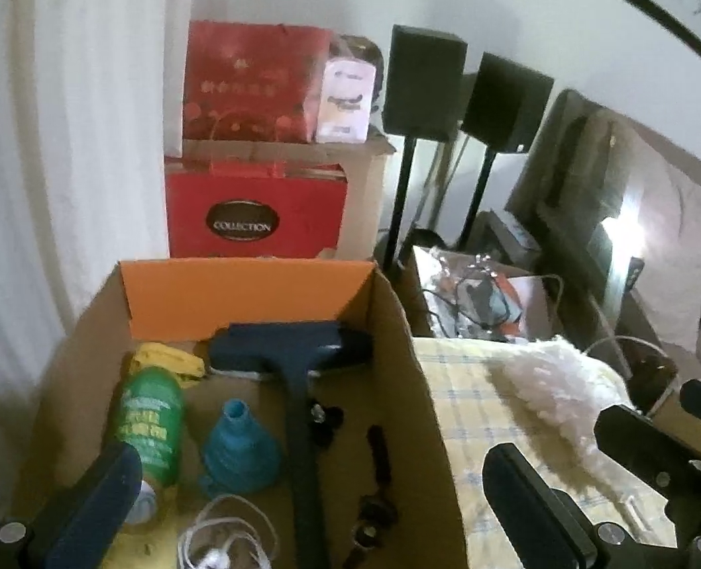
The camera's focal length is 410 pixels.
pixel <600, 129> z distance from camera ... 0.900 metres
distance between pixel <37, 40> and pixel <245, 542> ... 0.398 metres
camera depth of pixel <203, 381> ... 0.342 metres
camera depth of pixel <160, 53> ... 0.401 metres
